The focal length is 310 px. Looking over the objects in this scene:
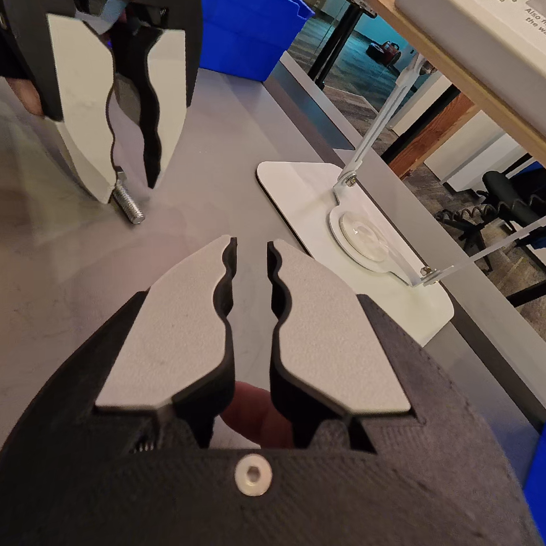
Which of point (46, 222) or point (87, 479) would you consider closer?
point (87, 479)

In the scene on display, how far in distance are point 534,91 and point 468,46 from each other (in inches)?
1.90

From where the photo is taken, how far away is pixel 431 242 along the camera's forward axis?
17.08 inches

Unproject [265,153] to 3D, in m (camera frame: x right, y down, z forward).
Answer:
(-0.011, -0.132, 0.331)

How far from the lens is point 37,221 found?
15.9 cm

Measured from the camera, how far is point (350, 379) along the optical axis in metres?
0.07

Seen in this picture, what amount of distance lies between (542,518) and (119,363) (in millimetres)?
284

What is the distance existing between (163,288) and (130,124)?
8.38 inches

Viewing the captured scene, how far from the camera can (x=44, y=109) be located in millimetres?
129

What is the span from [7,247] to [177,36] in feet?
0.46

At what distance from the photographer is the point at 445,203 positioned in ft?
10.79

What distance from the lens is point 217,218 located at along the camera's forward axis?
0.24 m

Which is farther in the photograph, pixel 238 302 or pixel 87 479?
pixel 238 302

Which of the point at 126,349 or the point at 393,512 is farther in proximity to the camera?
the point at 126,349

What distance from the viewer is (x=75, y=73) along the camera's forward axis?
0.13 m

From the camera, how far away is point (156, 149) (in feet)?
0.60

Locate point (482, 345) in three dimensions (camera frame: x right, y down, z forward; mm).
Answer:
(219, 75, 348)
